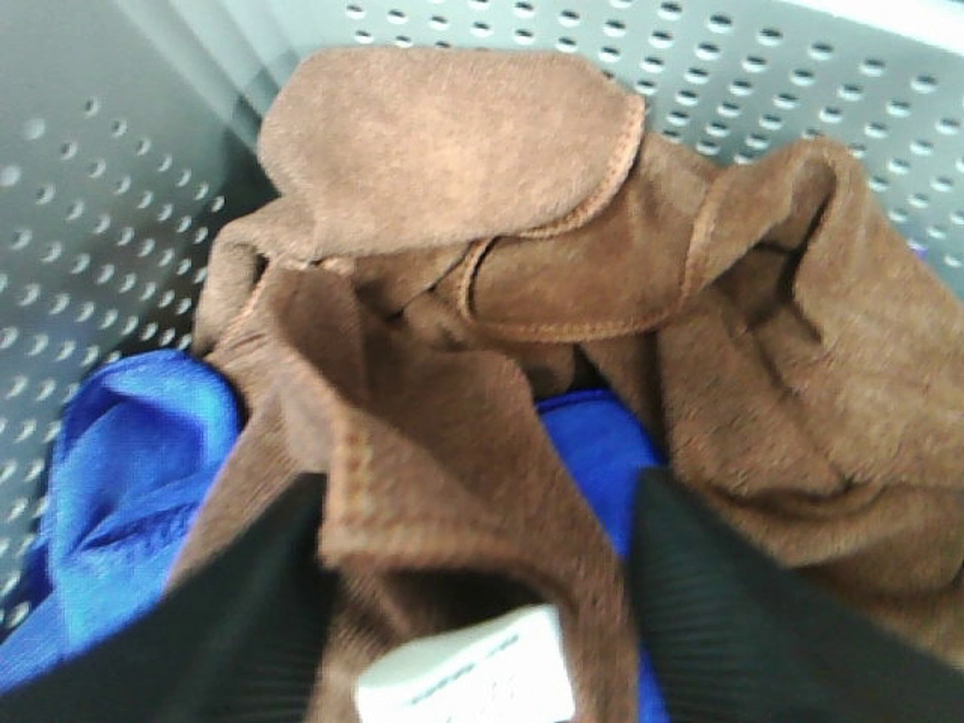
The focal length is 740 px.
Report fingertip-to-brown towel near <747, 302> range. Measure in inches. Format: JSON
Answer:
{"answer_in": 4.5}
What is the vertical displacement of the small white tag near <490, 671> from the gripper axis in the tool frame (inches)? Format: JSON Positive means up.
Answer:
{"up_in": -0.9}
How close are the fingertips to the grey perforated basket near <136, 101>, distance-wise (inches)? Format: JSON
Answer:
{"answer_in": 4.8}
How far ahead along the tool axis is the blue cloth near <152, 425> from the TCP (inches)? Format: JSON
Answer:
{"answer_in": 2.8}
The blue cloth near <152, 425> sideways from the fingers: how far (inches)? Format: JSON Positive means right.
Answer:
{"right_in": -3.3}
